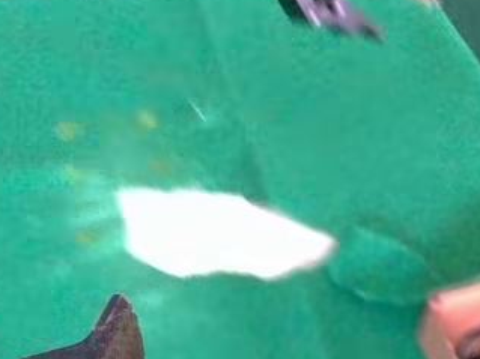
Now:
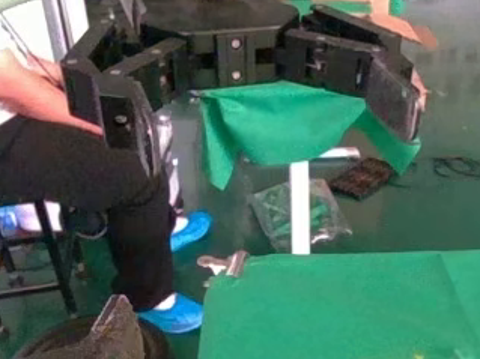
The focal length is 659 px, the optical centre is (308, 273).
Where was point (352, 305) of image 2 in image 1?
[67, 54]
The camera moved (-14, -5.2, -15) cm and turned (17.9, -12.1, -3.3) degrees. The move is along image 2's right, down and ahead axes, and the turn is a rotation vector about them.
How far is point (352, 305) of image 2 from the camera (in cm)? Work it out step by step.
Same point in image 1: (67, 54)
Lens distortion: small
With the camera's turn undone = (67, 54) rotated by (-17.9, 12.1, 3.3) degrees = (230, 265)
Disparity in x = 230 − 352 = -122 px
Pixels from centre = 230 − 308 = -78 px
Depth = (focal length × move right − pixels from centre × move ahead) / disparity = (659 × (-14) − (-78) × (-15)) / (-122) = (-9226 − 1170) / (-122) = -10396 / (-122) = 85.2 cm
